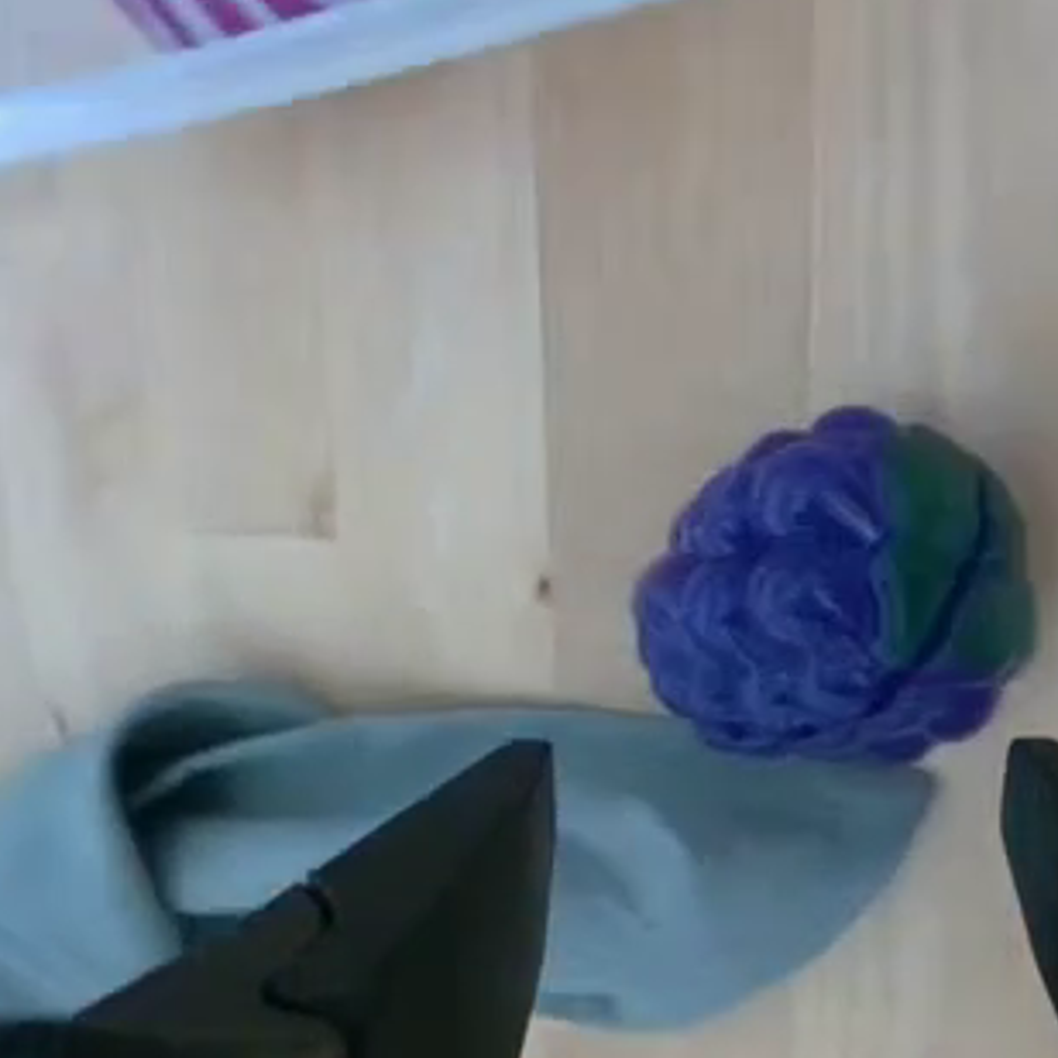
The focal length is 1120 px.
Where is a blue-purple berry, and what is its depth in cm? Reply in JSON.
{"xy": [839, 630], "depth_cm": 13.7}
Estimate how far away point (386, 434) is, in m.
0.210
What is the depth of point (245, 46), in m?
0.143
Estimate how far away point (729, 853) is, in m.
0.177
